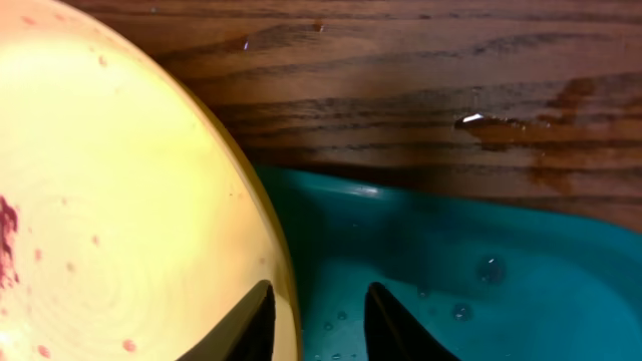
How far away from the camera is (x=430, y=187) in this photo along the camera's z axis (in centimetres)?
10.3

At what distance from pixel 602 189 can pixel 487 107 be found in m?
0.039

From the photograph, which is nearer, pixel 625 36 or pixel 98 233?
pixel 625 36

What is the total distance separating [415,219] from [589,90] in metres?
0.059

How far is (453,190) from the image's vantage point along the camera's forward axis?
101 mm

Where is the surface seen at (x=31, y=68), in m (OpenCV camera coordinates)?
(-0.096, -0.037, 0.108)

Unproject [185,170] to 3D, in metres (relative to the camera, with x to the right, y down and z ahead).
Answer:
(-0.041, -0.003, 0.100)

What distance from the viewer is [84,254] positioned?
0.388ft

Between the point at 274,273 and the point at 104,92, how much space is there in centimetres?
7.8

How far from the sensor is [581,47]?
8.8 centimetres

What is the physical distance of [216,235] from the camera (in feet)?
0.333

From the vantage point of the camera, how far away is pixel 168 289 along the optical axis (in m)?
0.111

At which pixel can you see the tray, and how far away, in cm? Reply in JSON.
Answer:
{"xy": [482, 271], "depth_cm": 9.8}

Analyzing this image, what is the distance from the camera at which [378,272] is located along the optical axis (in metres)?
0.106

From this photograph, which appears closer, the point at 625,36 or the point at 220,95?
the point at 625,36

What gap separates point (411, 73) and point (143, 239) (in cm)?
10.3

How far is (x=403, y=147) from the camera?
0.103m
